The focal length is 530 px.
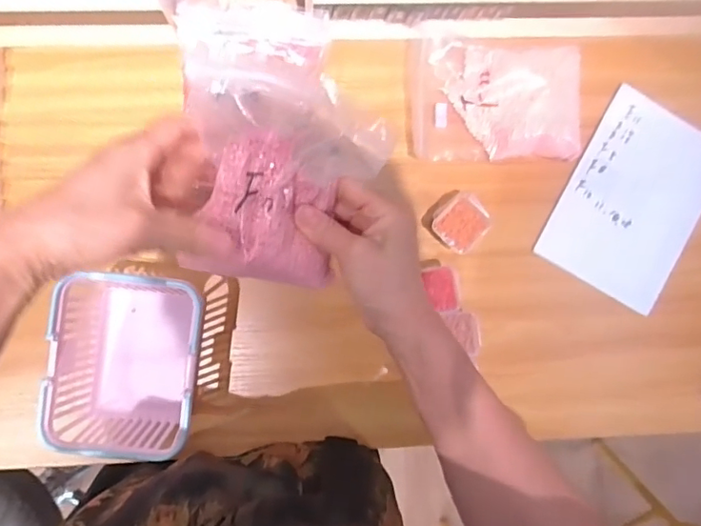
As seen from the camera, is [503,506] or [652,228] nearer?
[503,506]

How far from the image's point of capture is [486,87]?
21.92 inches

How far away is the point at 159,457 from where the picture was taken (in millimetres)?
468

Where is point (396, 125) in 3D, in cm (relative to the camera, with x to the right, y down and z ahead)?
(4.9, -14.8, 57.4)

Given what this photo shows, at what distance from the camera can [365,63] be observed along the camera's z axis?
0.59 m

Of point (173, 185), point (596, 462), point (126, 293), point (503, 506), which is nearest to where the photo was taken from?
point (503, 506)

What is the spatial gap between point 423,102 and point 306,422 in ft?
1.17

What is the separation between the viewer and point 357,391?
1.826 ft

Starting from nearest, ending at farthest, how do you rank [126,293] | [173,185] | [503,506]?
[503,506], [173,185], [126,293]

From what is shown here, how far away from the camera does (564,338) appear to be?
57.3cm

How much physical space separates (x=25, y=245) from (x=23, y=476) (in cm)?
58.2

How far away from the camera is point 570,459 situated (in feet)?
4.57

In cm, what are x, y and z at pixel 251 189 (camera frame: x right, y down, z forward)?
(-6.6, -5.0, 35.7)

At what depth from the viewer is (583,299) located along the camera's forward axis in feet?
1.86

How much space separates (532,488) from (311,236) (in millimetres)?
222

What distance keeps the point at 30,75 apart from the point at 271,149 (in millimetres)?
368

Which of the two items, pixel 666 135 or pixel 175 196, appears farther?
pixel 666 135

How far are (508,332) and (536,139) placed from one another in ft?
0.68

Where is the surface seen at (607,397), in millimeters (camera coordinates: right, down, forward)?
(279, 147, 585)

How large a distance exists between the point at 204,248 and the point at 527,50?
0.42 metres

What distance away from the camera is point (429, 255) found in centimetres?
57.5

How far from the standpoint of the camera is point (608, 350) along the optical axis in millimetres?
579

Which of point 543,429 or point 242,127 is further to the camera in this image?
point 543,429
